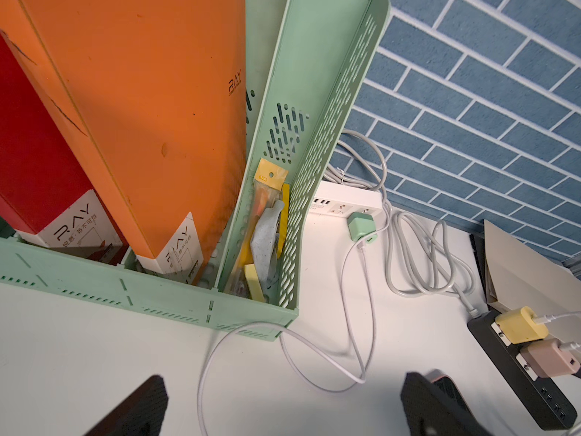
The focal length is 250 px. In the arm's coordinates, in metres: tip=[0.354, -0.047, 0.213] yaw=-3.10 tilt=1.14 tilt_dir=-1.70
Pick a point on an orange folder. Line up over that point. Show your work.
Orange folder: pixel (134, 69)
Going straight down, the gripper lands at: (217, 414)
Gap right in the picture ≈ -0.099 m
Gap up in the picture ≈ 0.148 m
Picture right, in the arm's axes = (cos(yaw), sin(yaw)) = (cos(-3.10), sin(-3.10)) = (-0.999, -0.042)
Picture up, in the arm's axes = (-sin(yaw), cos(yaw)) = (0.042, -0.999)
Move = gap right × picture right + gap up × picture up = -0.099 × (-0.999, -0.042) + 0.148 × (0.042, -0.999) = (0.105, -0.144) m
Target = tip + move = (0.354, -0.047) + (0.105, -0.144) = (0.459, -0.191) m
Length of the move = √(0.105² + (-0.144)²) = 0.178 m
Lined up before the move (within 0.02 m)? 0.178 ≥ 0.02, so no
